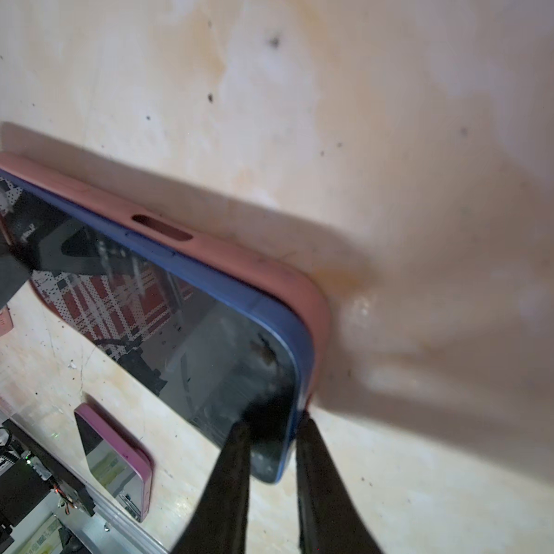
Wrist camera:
Input: Can you tell me which way the gripper should slide sideways to avoid the blue phone?
1. right 2. left
Output: 1
Input: Is the pink case @ (138,462) hovering to the left of the claw?
1. No 2. Yes
Output: 2
Input: As the frame is displayed, does the pink case @ (138,462) sit down or up from the blue phone?
1. up 2. down
Output: 2
Input: Is the pink case @ (138,462) farther from or closer to the camera than the blue phone? State which.
1. farther 2. closer
Output: 1
